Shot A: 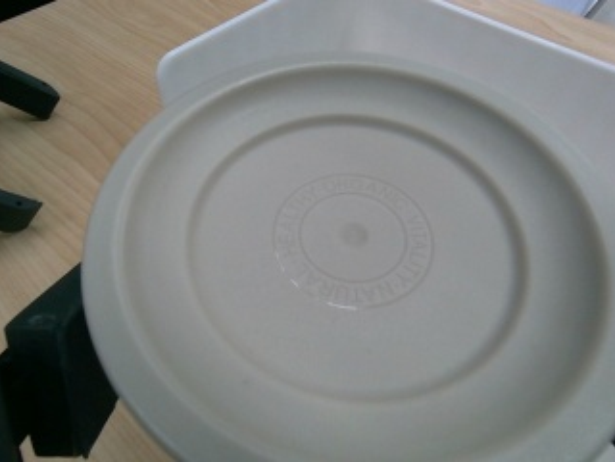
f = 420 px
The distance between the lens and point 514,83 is 20 centimeters.
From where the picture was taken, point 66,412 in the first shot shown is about 6 centimeters away.
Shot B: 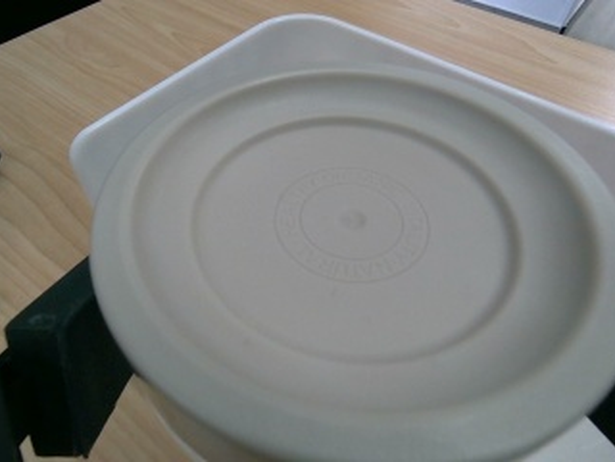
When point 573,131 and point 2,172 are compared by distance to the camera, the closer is point 573,131.
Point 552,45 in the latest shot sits 36 centimeters from the camera.
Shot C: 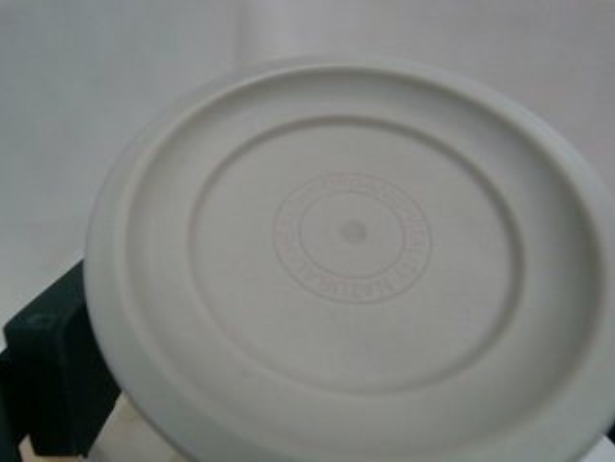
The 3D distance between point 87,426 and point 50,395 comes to 1 centimeter.
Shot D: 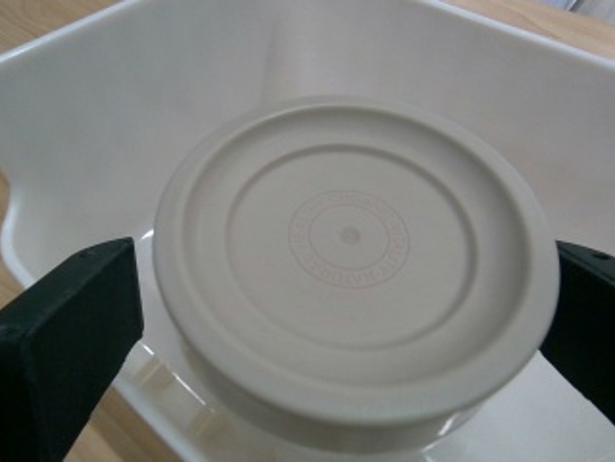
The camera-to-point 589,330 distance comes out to 8 centimeters.
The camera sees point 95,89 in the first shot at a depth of 30 centimeters.
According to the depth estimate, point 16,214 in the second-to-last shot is 12 centimeters from the camera.
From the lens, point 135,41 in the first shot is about 34 centimeters away.
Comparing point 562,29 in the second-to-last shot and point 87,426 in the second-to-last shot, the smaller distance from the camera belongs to point 87,426 in the second-to-last shot.
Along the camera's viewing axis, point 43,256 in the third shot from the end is 22 centimeters out.
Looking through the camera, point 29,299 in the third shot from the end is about 20 centimeters away.
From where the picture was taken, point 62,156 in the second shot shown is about 27 centimeters away.
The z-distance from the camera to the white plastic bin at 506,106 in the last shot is 14 centimeters.
